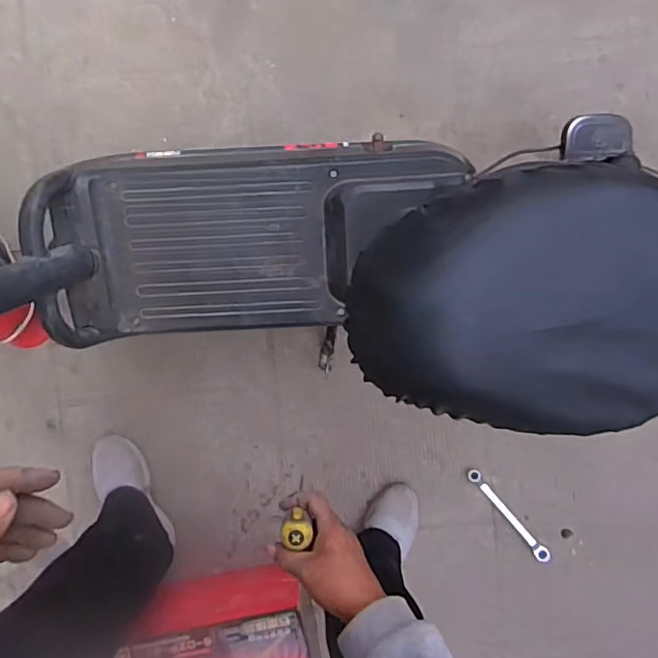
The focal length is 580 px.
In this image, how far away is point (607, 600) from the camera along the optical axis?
117.7cm

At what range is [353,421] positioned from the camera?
1089mm

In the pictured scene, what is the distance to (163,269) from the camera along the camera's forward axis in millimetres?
810

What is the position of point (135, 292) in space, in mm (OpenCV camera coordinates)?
(-273, -52, 816)

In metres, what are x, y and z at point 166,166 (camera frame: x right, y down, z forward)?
(-0.218, -0.218, 0.778)

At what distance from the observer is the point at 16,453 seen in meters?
1.044

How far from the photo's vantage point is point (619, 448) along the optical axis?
1151mm

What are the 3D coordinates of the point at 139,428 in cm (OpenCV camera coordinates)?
(-35.0, 18.4, 107.0)

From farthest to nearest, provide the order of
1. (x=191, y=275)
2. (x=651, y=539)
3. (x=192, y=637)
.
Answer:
(x=651, y=539), (x=192, y=637), (x=191, y=275)

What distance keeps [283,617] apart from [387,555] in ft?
0.705

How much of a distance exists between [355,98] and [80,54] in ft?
1.646

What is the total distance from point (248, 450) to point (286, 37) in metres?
0.765

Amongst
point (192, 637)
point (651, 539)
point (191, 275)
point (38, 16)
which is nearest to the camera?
point (191, 275)

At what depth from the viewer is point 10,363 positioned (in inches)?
41.02

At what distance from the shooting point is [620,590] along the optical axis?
1179mm

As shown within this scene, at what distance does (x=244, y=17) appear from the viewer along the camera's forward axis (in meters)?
1.059

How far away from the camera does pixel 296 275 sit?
80.7cm

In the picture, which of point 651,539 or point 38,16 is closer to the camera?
point 38,16

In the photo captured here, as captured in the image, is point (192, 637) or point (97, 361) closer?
point (192, 637)

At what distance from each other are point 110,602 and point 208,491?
258 millimetres

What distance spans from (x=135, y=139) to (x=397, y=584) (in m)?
0.924

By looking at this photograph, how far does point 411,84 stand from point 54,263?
0.713m
